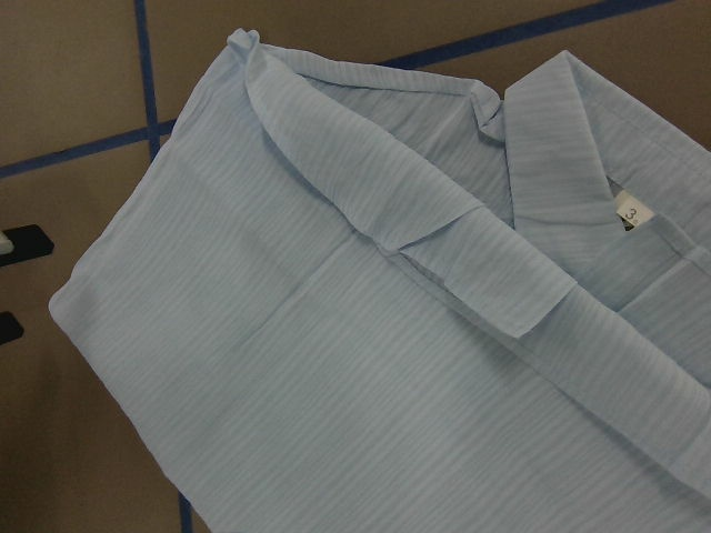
The distance between the lens and the spot at <203, 322> is three hundred sixty-two millimetres.
The estimated distance from the spot at <566, 87> to the spot at <200, 368> is two hundred ninety-three millimetres.
From where the picture was taken, the spot at <237, 22> is about three hundred sixty-one millimetres away.
The distance between the camera and the spot at <566, 87> comes out to two hundred eighty-three millimetres.
The camera is separated from the spot at <454, 319> by three hundred nine millimetres.
The depth of the spot at <76, 61> exceeds that of the spot at <296, 129> by seventy-seven millimetres.
The spot at <200, 368> lies at roughly three hundred sixty-one millimetres from the camera.
